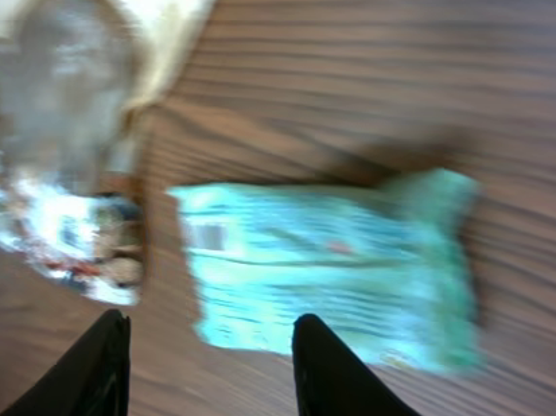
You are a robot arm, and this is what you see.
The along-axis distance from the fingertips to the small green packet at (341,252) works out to 0.066 meters.
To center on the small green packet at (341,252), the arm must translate right.
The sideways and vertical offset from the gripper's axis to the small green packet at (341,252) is 0.044 meters to the right and 0.024 meters down.
